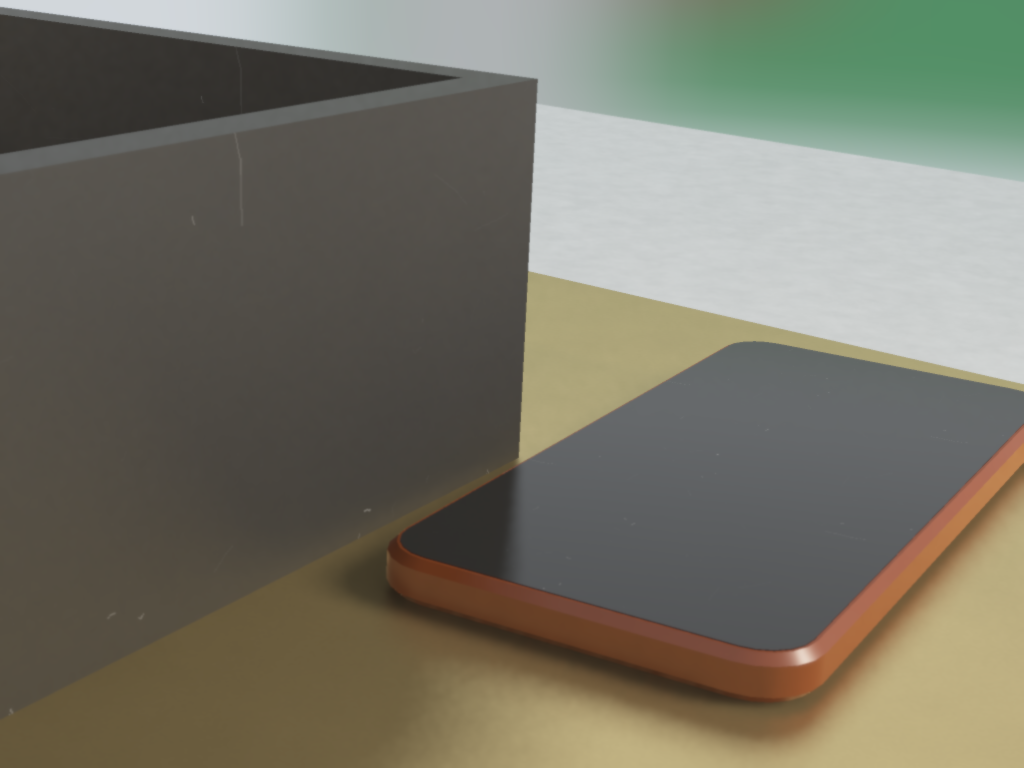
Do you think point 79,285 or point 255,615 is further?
point 255,615

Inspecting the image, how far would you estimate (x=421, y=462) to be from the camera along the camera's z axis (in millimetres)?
317

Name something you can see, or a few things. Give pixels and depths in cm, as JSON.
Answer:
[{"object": "phone", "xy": [725, 518], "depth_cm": 29.9}]

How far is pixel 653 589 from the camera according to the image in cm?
27.0

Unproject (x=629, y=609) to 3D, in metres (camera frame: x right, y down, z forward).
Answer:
(0.018, 0.034, 0.263)

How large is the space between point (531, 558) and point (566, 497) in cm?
2.8

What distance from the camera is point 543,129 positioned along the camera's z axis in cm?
528.2

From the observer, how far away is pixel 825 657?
0.838ft

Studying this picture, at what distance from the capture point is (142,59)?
36.2 cm

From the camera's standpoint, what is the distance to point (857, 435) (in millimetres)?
344

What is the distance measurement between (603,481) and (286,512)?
6.0cm

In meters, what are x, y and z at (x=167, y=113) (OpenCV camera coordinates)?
(-0.072, -0.056, 0.362)

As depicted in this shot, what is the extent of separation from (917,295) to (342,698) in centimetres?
342.5

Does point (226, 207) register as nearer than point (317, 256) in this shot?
Yes

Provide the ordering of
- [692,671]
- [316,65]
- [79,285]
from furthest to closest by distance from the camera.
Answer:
[316,65] > [692,671] > [79,285]

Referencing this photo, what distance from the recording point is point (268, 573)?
284 millimetres

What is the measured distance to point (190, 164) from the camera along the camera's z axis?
249 millimetres
